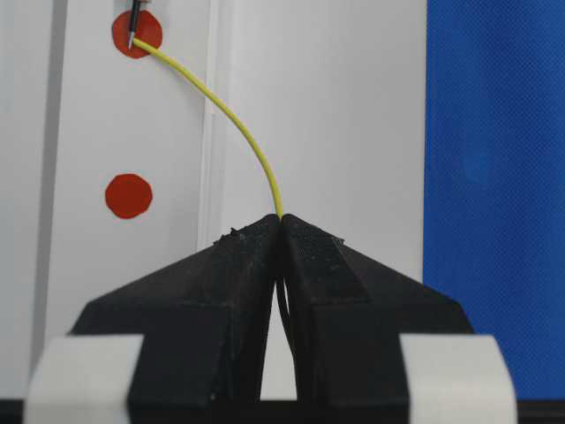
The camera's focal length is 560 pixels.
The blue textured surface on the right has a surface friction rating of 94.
Input: quick q: the surface at (412, 359) farther from cam than the surface at (305, 49)?
Output: No.
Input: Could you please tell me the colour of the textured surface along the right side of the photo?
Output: The textured surface on the right is blue.
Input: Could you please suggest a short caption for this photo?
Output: Gripper holding a thin yellow cable
Input: Between the point at (132, 26) and the surface at (360, 107), how far is it? Roughly is fine.
Output: 9 centimeters.
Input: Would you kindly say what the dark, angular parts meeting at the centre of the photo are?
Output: Gripper fingers
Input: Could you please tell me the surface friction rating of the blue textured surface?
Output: 94
